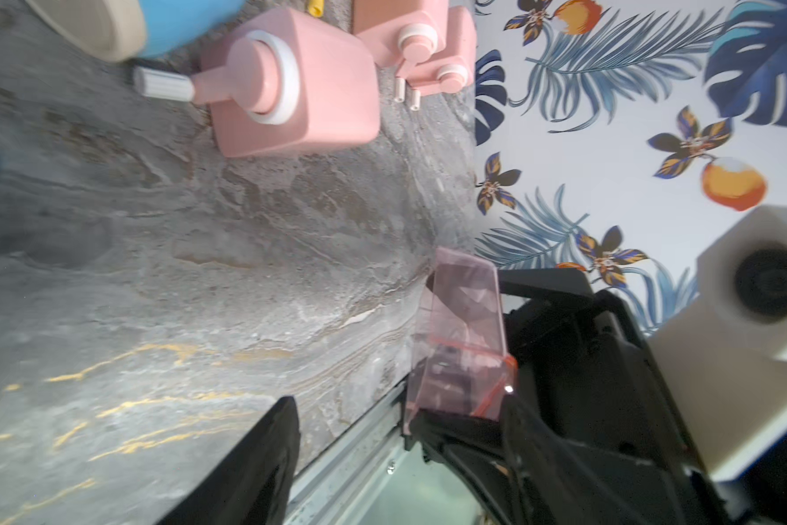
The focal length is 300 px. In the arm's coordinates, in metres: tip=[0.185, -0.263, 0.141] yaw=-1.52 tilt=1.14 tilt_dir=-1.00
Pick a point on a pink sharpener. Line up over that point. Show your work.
Pink sharpener: pixel (294, 80)
Spot straight below the gripper: (181, 347)
Gap right in the picture ≈ 0.008 m
Gap up in the picture ≈ 0.117 m
Picture right, in the arm's axes = (cos(yaw), sin(yaw)) = (cos(-1.52), sin(-1.52)) = (0.051, -0.999)
Picture up, in the arm's axes = (-sin(yaw), cos(yaw)) = (0.999, 0.051)
Move = gap right × picture right + gap up × picture up = 0.008 × (0.051, -0.999) + 0.117 × (0.999, 0.051) = (0.117, -0.002) m
New position = tip + move = (0.185, -0.263) + (0.117, -0.002) = (0.302, -0.265) m
Length of the move = √(0.117² + (-0.002)²) = 0.117 m
Lined up to begin with (within 0.02 m)? 0.117 ≥ 0.02, so no
